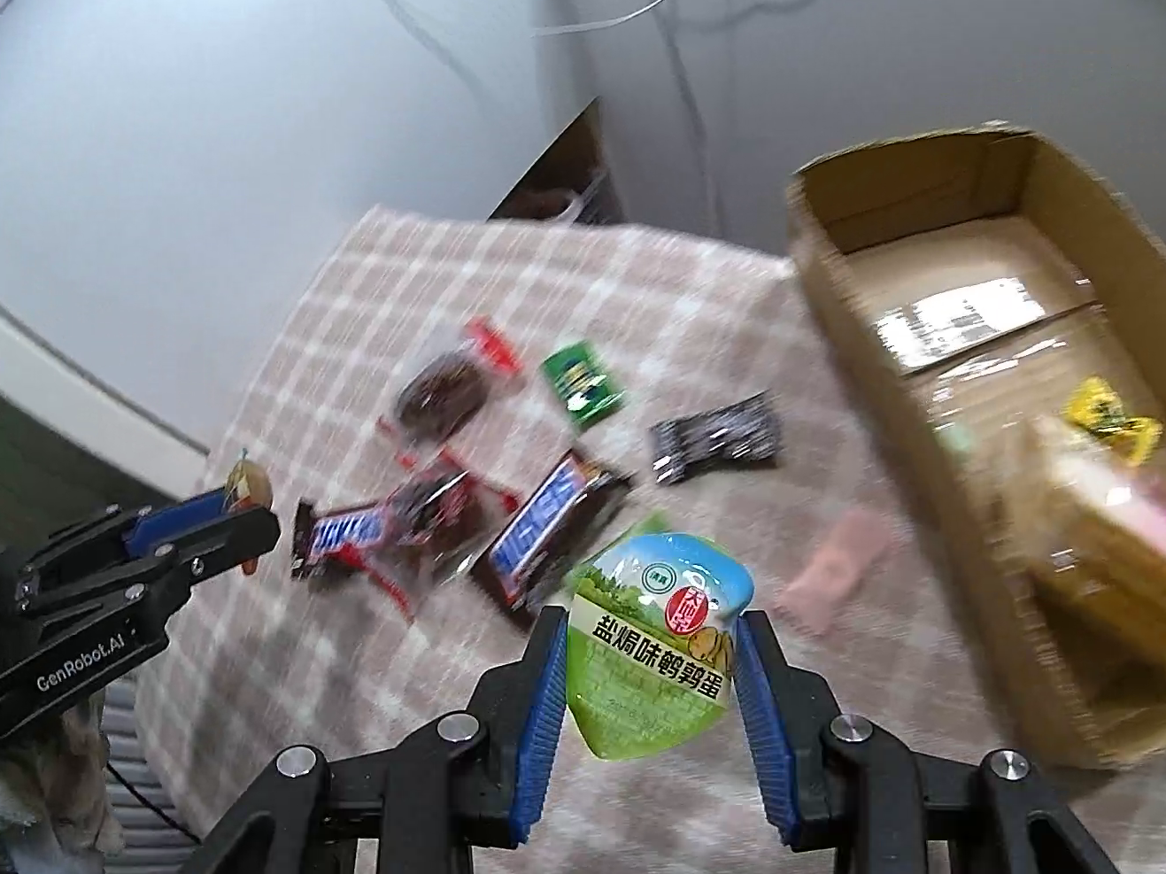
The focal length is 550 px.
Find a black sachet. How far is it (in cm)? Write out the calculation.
Location: (715, 441)
Edges: (652, 451), (779, 426)
Size in the image = √((779 − 652)² + (451 − 426)²) = 129 px
Physical size ≈ 5.4 cm
Distance = focal length × physical size / size in the image = 550 × 5.4 / 129 = 23.0 cm
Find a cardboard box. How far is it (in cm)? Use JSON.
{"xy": [830, 220], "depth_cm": 22.4}
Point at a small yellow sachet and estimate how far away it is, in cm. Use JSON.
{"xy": [1109, 419], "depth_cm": 17.6}
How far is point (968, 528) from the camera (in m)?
0.15
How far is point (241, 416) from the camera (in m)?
0.31
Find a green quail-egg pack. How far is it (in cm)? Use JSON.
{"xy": [658, 645], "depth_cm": 10.7}
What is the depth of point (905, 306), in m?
0.22
